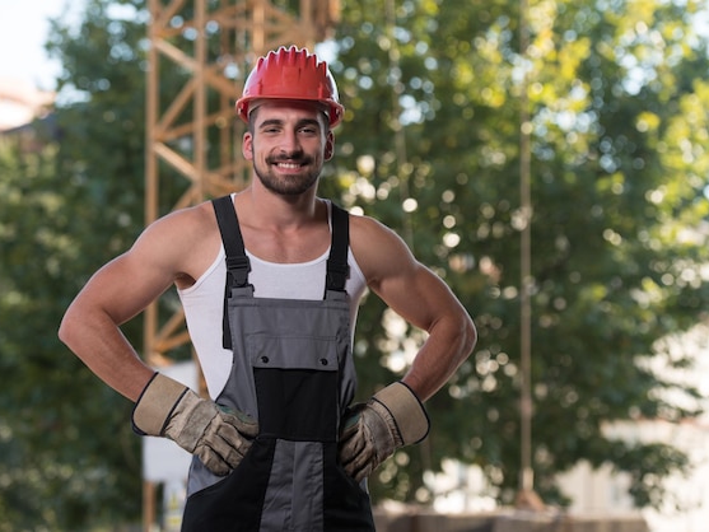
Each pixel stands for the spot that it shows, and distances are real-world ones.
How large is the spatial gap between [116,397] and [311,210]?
16995 millimetres

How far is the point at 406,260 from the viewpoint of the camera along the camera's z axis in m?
3.38

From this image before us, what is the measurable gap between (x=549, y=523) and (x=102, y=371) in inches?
104

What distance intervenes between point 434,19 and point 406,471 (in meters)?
6.32

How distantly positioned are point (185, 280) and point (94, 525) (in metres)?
20.1

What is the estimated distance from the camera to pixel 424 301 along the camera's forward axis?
3.40 metres

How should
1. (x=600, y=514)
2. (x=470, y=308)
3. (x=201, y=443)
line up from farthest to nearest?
(x=470, y=308) > (x=600, y=514) > (x=201, y=443)

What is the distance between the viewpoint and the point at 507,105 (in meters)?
21.9

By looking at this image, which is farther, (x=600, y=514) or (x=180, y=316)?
(x=180, y=316)

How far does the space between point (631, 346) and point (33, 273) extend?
26.6 ft

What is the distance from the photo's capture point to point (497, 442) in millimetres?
20708

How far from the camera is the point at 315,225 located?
3298 mm

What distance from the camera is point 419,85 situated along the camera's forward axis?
21.8m

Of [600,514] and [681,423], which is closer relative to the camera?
[600,514]

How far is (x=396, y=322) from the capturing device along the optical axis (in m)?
22.0

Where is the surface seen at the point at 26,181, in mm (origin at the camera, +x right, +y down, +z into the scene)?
(-4654, -1200, 22842)

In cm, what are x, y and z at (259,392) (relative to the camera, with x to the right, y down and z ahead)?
(-18, 24, 309)

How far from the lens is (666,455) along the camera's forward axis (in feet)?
72.2

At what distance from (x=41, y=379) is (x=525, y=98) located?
747 centimetres

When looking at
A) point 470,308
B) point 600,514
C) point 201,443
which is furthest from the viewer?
point 470,308

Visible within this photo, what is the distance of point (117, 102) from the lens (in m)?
21.4

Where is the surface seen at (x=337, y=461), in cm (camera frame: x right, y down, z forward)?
(-3, 38, 314)

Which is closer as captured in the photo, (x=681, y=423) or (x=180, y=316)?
(x=180, y=316)
